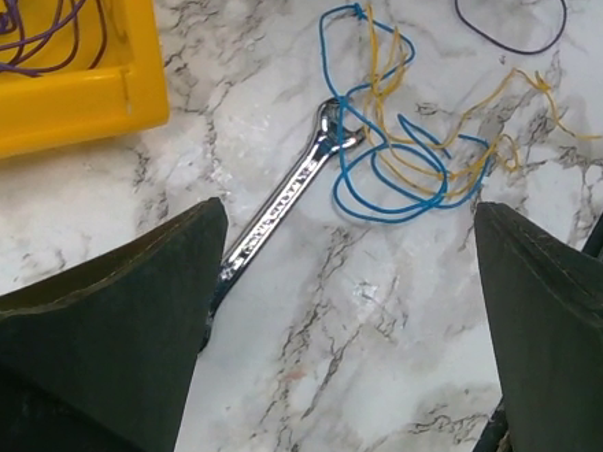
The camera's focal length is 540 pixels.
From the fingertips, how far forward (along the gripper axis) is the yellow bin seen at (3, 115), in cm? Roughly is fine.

about 5 centimetres

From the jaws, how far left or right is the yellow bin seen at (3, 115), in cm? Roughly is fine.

13 centimetres left

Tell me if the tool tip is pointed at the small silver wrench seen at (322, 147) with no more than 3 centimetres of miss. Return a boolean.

false

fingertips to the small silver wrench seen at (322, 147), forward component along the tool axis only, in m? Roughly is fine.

about 0.09 metres

